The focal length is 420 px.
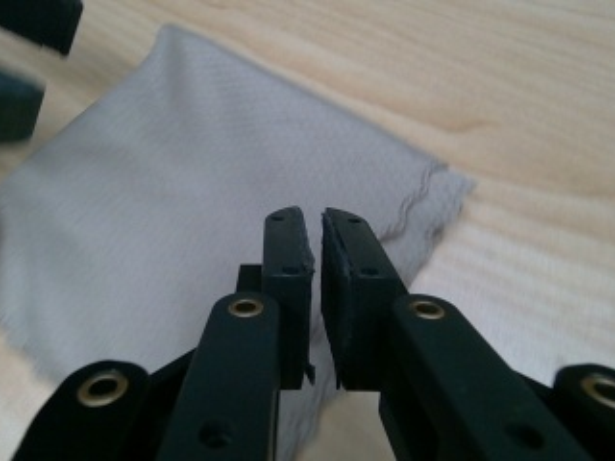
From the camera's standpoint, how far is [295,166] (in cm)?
15.3

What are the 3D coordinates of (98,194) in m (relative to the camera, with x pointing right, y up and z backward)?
(-0.077, 0.013, -0.148)

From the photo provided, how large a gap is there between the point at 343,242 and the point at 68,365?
0.094 metres

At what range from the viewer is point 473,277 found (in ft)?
0.433

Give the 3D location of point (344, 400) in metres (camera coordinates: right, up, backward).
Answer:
(0.010, -0.046, -0.115)

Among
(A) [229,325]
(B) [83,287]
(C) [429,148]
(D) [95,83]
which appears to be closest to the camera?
(A) [229,325]

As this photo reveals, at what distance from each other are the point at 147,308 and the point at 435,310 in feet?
0.302

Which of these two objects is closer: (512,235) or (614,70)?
(512,235)

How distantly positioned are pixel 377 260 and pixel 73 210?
11.9cm

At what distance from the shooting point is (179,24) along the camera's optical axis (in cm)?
19.5

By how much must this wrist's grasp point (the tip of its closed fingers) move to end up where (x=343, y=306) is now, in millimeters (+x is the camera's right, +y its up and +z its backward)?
(5, -7, 38)

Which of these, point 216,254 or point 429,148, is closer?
point 216,254

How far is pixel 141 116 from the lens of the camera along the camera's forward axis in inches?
6.57

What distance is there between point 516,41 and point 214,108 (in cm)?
13.2

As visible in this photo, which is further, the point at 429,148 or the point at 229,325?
the point at 429,148

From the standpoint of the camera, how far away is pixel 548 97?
0.551 ft

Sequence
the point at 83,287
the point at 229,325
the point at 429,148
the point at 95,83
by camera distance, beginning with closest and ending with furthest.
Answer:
the point at 229,325 < the point at 83,287 < the point at 429,148 < the point at 95,83

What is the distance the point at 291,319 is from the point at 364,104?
0.388 ft

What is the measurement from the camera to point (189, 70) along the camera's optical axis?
17.9 centimetres

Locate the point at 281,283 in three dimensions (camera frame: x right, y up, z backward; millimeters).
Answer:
(-5, -9, -72)

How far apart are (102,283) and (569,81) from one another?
0.191m

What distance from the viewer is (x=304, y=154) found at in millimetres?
155

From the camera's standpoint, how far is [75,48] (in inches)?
7.42

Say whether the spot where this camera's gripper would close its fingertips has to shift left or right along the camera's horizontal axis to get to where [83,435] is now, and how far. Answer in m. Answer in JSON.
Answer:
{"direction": "left", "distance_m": 0.026}

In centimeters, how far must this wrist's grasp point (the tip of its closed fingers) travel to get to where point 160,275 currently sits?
5.3

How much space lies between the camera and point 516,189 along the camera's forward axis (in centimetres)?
14.8

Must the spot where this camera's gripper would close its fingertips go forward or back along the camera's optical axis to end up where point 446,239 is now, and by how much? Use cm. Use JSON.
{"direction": "forward", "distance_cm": 2.6}
